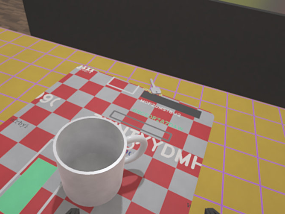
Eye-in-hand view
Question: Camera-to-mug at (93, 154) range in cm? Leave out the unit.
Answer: 32.7

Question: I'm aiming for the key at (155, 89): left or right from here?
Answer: right

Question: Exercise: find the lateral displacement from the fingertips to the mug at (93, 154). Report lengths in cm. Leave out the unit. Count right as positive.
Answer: -6.6

